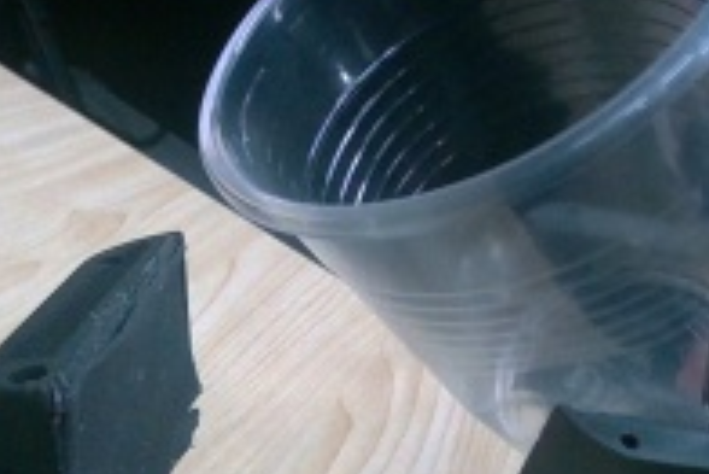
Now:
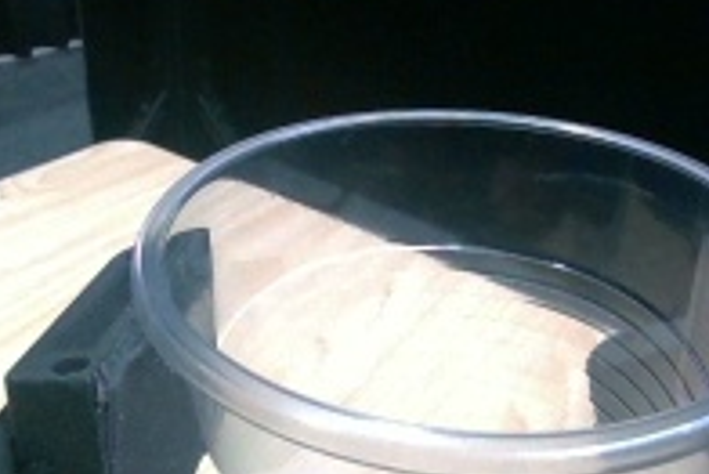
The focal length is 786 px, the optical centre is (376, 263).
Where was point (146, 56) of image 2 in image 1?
out of view
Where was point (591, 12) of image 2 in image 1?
hidden
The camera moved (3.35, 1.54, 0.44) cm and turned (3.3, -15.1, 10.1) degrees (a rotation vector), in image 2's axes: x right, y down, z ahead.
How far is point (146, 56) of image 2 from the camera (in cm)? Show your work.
Match in image 1: out of view, so can't triangulate
Depth by eye ≈ 147.1 cm
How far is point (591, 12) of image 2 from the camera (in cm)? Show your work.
Match in image 1: hidden, so can't triangulate
Depth by eye ≈ 97.9 cm
